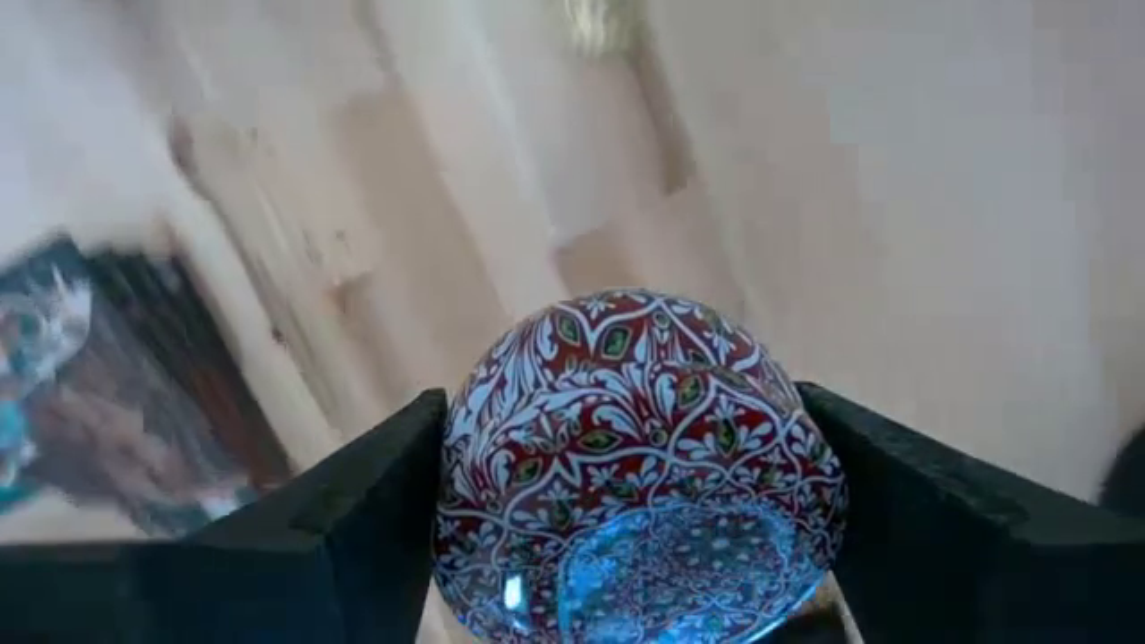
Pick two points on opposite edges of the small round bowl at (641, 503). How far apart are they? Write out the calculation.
Physical size ≈ 5.6 cm
Edge pixels: (442, 466), (839, 466)
Apparent size = 839 - 442 = 397 px
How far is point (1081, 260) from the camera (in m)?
0.282
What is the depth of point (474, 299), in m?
0.312
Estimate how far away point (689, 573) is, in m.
0.079
